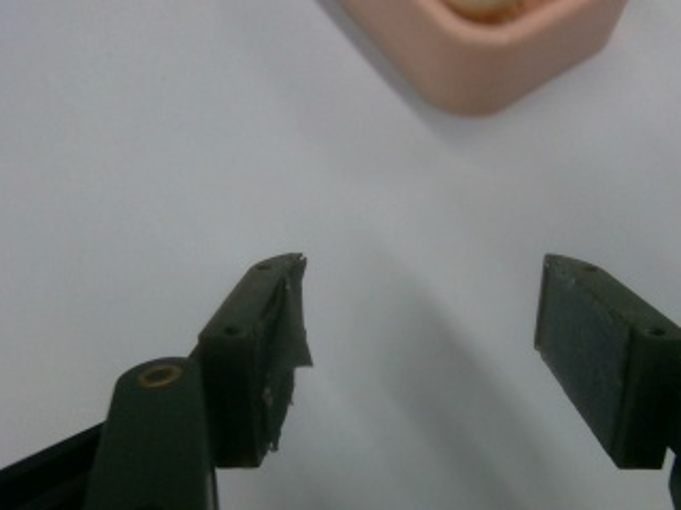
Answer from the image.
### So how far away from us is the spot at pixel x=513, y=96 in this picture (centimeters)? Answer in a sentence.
The spot at pixel x=513, y=96 has a depth from the camera of 15.7 centimeters.

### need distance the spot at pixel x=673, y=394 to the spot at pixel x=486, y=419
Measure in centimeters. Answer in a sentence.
The actual distance between the spot at pixel x=673, y=394 and the spot at pixel x=486, y=419 is close to 6.9 centimeters.

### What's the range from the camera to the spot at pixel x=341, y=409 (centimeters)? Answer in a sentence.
The spot at pixel x=341, y=409 is at a depth of 13.2 centimeters.

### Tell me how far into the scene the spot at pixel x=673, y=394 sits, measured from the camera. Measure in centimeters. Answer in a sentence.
The spot at pixel x=673, y=394 is at a depth of 6.5 centimeters.

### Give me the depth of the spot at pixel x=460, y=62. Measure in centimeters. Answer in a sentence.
The spot at pixel x=460, y=62 is at a depth of 14.1 centimeters.

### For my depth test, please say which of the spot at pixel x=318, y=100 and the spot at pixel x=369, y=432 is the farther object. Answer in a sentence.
Of the spot at pixel x=318, y=100 and the spot at pixel x=369, y=432, the one sitting further away is the spot at pixel x=318, y=100.

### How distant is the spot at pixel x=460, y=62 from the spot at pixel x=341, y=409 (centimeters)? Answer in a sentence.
Taking depth into account, the spot at pixel x=341, y=409 and the spot at pixel x=460, y=62 are 11.0 centimeters apart.

